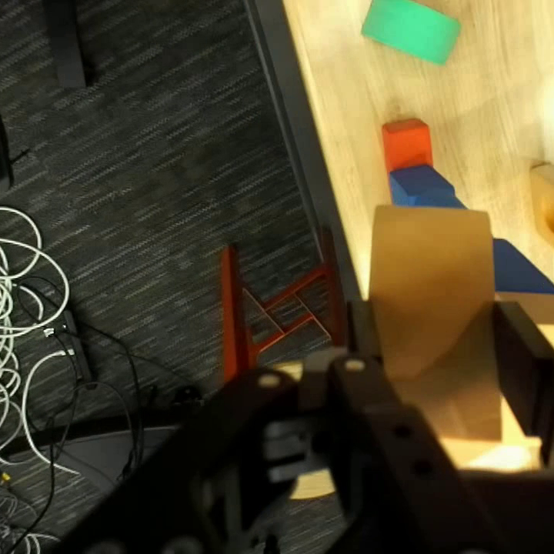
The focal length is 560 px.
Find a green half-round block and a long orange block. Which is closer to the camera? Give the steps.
Green half-round block: pixel (412, 28), depth ≈ 45.2 cm
Long orange block: pixel (408, 152), depth ≈ 50.0 cm
Comparison: 45.2 < 50.0
Closer to the camera: green half-round block
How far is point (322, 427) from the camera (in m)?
0.116
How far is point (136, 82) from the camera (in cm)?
135.6
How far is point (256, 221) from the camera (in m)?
1.553
